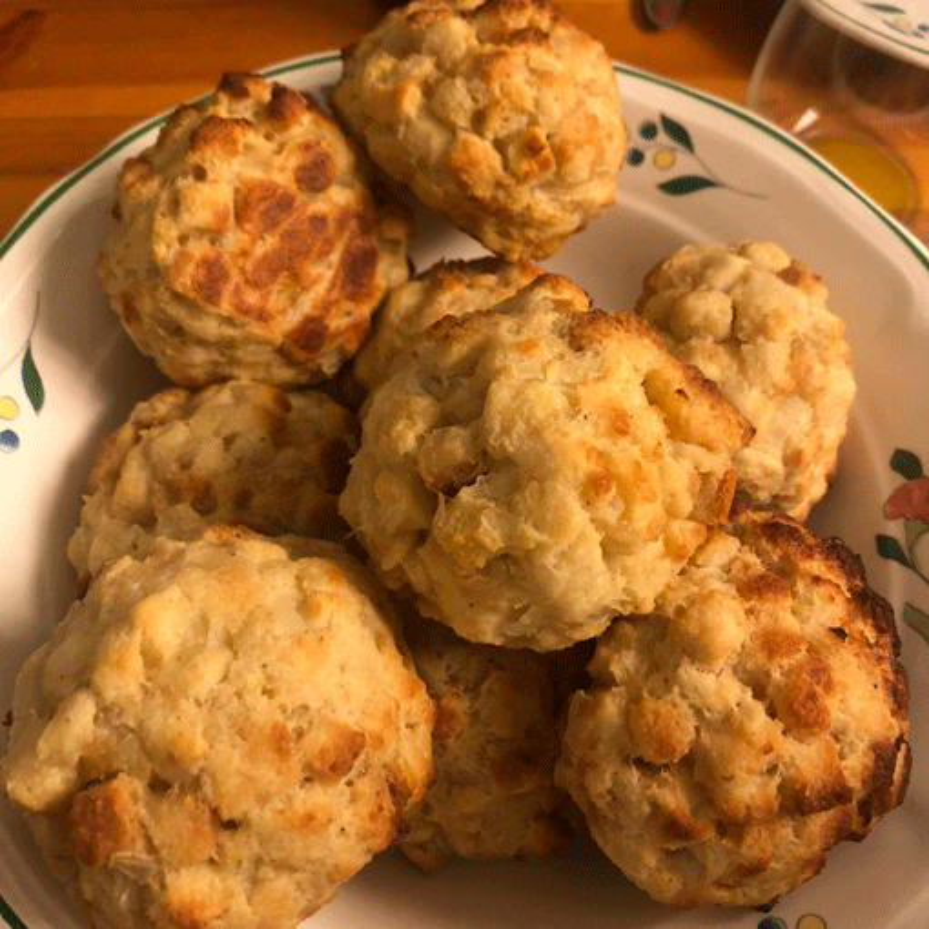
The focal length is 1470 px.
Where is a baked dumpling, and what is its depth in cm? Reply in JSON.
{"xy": [540, 469], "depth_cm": 25.3}
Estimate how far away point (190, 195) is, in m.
0.290
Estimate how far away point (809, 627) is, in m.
0.272
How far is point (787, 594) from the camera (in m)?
0.273
